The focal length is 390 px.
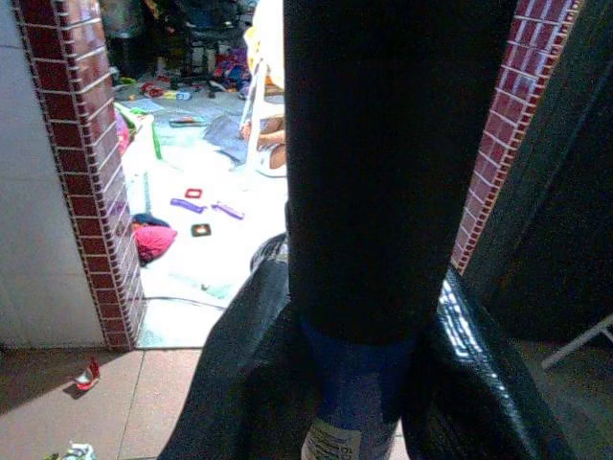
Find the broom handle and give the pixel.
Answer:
[382, 163]

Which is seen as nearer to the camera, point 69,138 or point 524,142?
point 69,138

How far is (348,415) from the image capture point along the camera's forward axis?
68 mm

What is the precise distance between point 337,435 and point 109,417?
100.8cm

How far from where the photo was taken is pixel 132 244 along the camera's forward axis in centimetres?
101.0

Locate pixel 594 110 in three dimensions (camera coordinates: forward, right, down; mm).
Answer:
(827, 607, -238)

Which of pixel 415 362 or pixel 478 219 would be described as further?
pixel 478 219

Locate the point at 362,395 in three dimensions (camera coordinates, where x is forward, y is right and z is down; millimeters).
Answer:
(65, 9, 29)

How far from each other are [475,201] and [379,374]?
1030 mm

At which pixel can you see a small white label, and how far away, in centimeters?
[329, 443], 7.5 centimeters

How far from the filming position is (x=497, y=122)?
92.9 cm

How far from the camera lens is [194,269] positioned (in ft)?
4.310

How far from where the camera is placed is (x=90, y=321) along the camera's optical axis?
3.167ft

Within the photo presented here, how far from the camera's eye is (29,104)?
685 millimetres

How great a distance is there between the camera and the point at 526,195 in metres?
0.941

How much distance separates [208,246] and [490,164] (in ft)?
3.163

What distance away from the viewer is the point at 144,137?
1272mm

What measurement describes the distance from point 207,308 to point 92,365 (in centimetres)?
33.3

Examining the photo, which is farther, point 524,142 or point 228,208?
point 228,208
